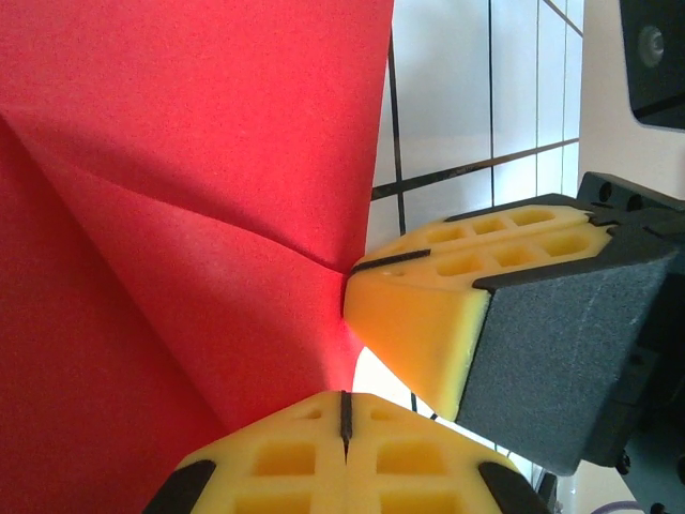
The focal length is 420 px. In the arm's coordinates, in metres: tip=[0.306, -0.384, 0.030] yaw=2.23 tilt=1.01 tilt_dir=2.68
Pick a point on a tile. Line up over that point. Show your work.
Tile: pixel (441, 34)
Where the gripper would land: (285, 394)
Offset right in the picture ≈ 0.086 m
Offset up in the picture ≈ 0.114 m
Picture right, in the arm's axes = (cos(yaw), sin(yaw)) = (cos(2.23), sin(2.23)) = (-0.612, 0.790)
Picture up, in the arm's axes = (-sin(yaw), cos(yaw)) = (-0.790, -0.612)
Move = offset right × picture right + offset up × picture up = 0.086 × (-0.612, 0.790) + 0.114 × (-0.790, -0.612) = (-0.143, -0.002) m
Goal = tip + move = (0.306, -0.384) + (-0.143, -0.002) = (0.163, -0.386) m
Distance to move = √((-0.143)² + (-0.002)²) = 0.143 m
Lined up before the move (within 0.02 m)? 0.143 ≥ 0.02, so no
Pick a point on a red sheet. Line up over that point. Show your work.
Red sheet: pixel (188, 141)
Where the gripper would land: (285, 394)
Offset right in the picture ≈ -0.026 m
Offset up in the picture ≈ 0.057 m
Picture right, in the arm's axes = (cos(yaw), sin(yaw)) = (cos(2.23), sin(2.23)) = (-0.612, 0.790)
Picture up, in the arm's axes = (-sin(yaw), cos(yaw)) = (-0.790, -0.612)
Move = offset right × picture right + offset up × picture up = -0.026 × (-0.612, 0.790) + 0.057 × (-0.790, -0.612) = (-0.029, -0.055) m
Goal = tip + move = (0.306, -0.384) + (-0.029, -0.055) = (0.277, -0.439) m
Distance to move = √((-0.029)² + (-0.055)²) = 0.062 m
Lined up before the move (within 0.02 m)? 0.062 ≥ 0.02, so no
